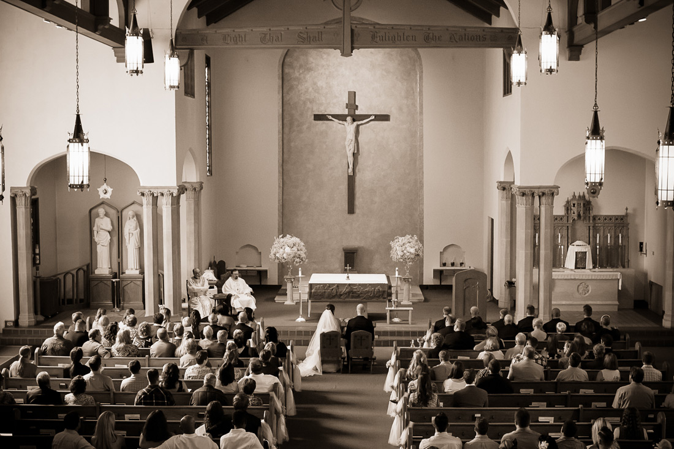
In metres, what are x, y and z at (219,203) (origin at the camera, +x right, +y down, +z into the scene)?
(-3.30, -0.59, 22.53)

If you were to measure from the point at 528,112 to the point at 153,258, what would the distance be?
8.71 meters

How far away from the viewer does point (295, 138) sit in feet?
74.0

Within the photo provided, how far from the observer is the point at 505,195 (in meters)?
19.5

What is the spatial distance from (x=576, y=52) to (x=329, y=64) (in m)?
7.75

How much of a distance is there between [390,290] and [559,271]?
4000 mm

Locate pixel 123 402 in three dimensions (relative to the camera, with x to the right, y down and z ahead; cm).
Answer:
(-252, 210, 945)

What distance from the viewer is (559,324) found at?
42.7 ft

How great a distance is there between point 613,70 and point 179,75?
29.4 ft

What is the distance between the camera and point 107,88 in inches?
676

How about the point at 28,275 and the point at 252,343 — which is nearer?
the point at 252,343

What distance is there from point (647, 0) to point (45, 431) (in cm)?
1038

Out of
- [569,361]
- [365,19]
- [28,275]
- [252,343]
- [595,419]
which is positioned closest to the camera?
[595,419]

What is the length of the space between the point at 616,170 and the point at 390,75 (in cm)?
665

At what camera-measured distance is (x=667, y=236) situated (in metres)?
17.0

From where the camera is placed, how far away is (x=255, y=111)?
22.3 m

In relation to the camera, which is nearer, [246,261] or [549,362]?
[549,362]

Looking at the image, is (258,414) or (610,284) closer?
(258,414)

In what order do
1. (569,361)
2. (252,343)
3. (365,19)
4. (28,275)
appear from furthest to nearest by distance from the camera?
(365,19), (28,275), (252,343), (569,361)

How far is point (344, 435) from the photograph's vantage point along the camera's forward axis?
11.1 meters

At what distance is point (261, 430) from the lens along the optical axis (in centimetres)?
853

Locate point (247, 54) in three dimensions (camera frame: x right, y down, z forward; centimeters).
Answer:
(-248, -469, 2209)

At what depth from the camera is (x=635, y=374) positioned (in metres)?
9.12
